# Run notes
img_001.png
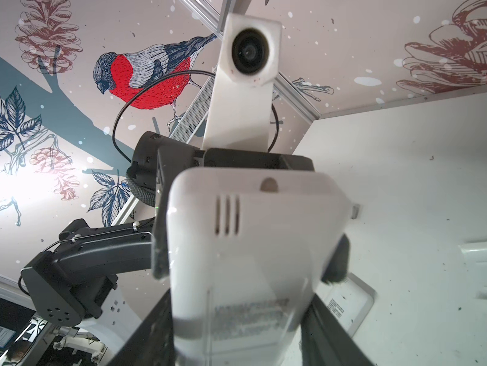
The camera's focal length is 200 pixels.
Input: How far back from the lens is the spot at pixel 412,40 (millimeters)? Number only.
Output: 355
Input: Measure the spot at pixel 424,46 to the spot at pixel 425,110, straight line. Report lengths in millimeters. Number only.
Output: 99
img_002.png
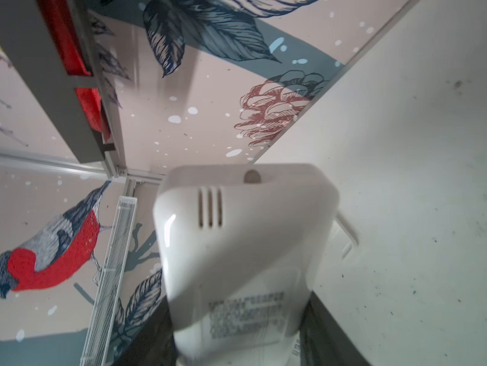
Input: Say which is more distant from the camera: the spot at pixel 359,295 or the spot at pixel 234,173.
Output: spot at pixel 359,295
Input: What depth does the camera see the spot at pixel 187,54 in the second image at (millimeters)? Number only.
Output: 358
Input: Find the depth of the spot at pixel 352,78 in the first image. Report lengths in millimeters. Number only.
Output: 513
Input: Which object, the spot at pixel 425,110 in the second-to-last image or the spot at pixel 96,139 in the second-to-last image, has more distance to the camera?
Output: spot at pixel 96,139 in the second-to-last image
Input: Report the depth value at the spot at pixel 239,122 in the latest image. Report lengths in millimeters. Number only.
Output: 514
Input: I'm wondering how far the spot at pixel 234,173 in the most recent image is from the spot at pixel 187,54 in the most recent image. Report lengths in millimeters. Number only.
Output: 379
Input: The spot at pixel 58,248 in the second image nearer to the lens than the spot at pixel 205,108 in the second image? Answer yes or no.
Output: no
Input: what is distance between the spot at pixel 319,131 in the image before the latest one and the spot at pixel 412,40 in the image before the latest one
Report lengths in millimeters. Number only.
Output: 312
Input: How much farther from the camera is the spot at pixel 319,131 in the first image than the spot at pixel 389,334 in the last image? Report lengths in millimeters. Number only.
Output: 434
